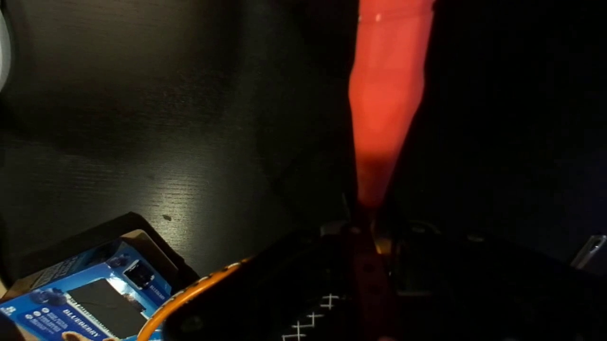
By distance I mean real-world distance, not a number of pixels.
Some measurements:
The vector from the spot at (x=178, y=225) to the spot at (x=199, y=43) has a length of 0.193 metres.
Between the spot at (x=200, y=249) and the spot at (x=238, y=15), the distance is 0.250 metres.
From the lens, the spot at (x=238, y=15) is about 0.266 metres away.
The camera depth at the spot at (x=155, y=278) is 0.373 metres.
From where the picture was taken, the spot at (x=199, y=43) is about 0.276 metres away.
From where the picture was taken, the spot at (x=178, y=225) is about 0.372 metres away.
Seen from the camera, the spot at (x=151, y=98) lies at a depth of 0.298 metres.
